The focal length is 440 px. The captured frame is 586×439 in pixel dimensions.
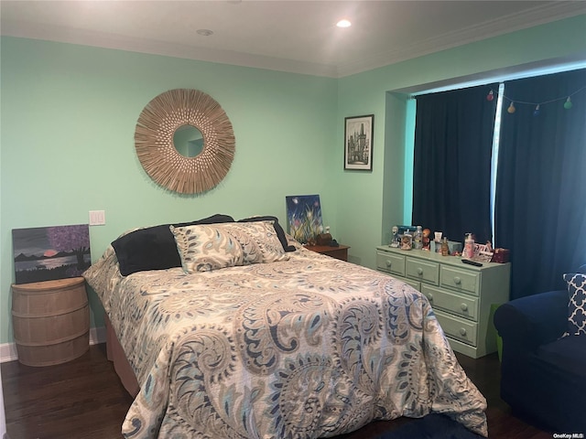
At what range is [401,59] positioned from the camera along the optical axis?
3.77 m

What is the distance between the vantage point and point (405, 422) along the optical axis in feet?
7.98

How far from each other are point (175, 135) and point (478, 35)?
8.04 feet

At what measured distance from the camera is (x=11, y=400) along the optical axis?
2.66 meters

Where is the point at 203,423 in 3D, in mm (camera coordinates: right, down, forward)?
(-395, 904, 1945)

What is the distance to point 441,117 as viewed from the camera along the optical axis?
151 inches

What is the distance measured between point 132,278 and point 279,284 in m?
0.99

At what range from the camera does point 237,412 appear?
1.98 m

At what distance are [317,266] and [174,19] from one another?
1.95 metres

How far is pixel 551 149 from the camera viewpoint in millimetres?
3094

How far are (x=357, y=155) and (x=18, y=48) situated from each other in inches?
113

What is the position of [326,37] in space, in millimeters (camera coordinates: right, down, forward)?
(253, -1385, 3338)

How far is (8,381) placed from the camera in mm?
2873

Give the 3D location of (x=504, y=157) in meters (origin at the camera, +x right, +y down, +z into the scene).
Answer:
(1.62, -0.47, 3.37)

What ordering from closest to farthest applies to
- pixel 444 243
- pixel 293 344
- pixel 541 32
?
pixel 293 344 → pixel 541 32 → pixel 444 243

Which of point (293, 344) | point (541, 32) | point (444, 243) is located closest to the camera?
point (293, 344)

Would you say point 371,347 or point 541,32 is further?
point 541,32

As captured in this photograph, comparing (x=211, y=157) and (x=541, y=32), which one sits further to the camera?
(x=211, y=157)

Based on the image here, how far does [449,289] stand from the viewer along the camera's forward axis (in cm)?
341

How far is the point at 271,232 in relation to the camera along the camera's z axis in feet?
11.2

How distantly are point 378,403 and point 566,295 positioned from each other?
135cm

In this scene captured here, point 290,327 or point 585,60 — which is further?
point 585,60

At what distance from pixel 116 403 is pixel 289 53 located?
118 inches
